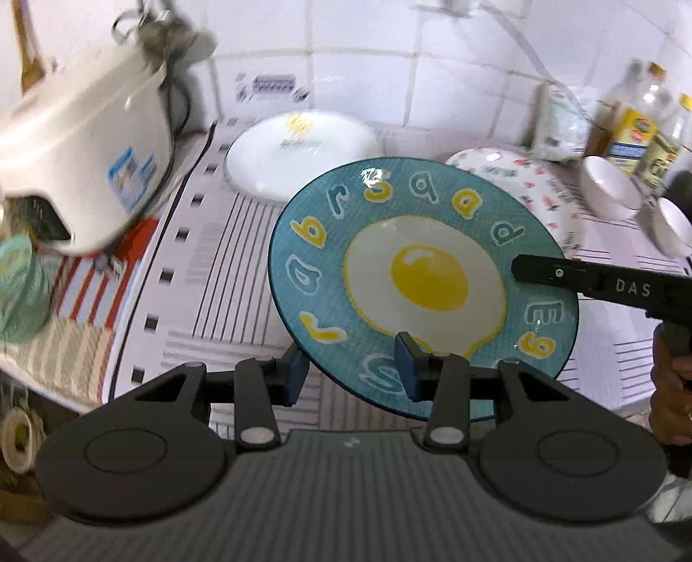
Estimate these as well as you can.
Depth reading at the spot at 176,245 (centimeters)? 32.9
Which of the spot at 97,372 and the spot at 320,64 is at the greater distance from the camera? spot at 320,64
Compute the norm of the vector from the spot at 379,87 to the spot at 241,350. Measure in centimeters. 39.7
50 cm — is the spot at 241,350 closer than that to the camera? yep
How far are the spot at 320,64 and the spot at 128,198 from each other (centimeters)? 31.2
